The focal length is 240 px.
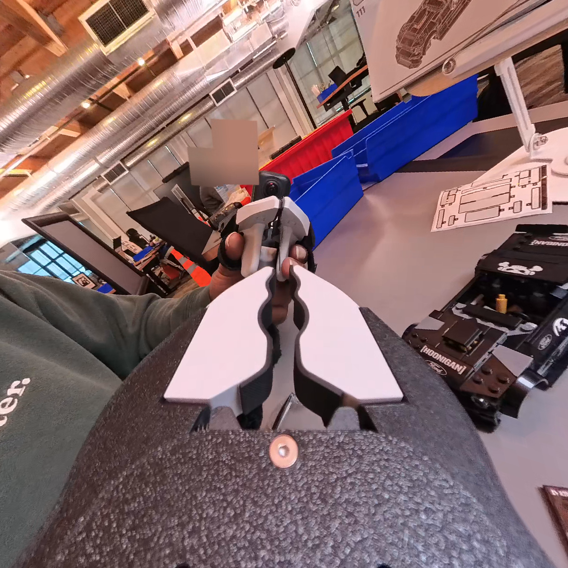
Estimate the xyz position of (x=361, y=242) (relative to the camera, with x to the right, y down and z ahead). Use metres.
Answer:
(0.129, -0.069, 0.396)

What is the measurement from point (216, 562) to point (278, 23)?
22.839ft

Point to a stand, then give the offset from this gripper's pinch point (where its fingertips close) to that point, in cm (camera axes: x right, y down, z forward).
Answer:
[516,102], offset (26.8, -20.1, 13.0)

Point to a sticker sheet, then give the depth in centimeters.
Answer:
[491,199], 28.2 centimeters

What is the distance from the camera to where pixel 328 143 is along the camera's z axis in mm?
772

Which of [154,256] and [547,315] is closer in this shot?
[547,315]

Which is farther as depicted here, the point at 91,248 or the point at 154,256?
the point at 154,256

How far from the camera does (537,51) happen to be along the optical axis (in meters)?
1.18

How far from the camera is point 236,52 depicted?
4889 mm

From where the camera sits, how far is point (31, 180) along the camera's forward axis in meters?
4.52

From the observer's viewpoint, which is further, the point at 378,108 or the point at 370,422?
the point at 378,108

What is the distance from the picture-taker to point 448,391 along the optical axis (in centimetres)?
6.5

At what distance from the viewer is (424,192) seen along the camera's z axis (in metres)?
0.41

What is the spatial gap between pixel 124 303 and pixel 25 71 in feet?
16.02

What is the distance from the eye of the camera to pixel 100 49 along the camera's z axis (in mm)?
2532

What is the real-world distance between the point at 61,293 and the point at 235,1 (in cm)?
603.9

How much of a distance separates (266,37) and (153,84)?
7.902 ft

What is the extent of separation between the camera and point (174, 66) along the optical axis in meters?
4.41

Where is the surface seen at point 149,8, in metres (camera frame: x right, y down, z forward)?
(-1.376, -2.821, 2.440)
